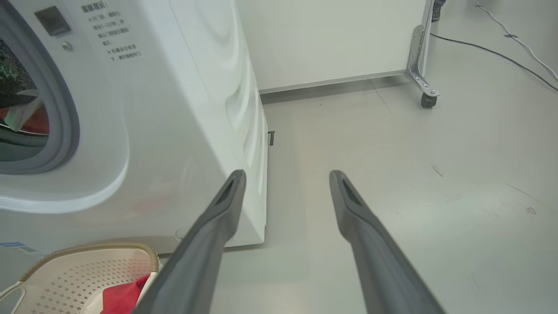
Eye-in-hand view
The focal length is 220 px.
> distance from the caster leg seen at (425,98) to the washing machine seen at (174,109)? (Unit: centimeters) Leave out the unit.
82.2
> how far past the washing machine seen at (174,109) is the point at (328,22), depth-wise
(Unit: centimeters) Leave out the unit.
46.4
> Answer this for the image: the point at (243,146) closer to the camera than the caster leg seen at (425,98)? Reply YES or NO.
YES.
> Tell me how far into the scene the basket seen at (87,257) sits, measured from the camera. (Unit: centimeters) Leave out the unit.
39.9
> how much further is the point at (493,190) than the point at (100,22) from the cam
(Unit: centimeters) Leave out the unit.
31.9
